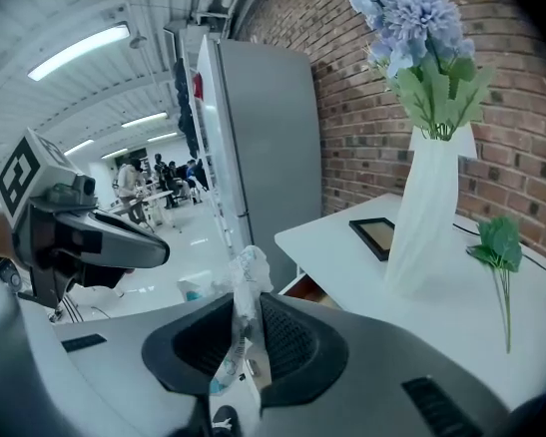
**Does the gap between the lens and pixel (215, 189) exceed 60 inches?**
No.

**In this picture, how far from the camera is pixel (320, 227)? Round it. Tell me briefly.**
Roughly 16 inches.

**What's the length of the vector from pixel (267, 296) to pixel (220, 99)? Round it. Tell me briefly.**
Looks like 27 inches.

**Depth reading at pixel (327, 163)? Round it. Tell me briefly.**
Looks like 35 inches.

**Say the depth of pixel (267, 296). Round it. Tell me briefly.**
Roughly 4 inches.

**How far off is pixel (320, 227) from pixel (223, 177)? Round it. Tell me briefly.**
22 inches

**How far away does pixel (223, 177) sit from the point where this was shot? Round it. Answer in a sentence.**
Its depth is about 29 inches.

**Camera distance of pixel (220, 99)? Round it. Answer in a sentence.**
That's 19 inches.

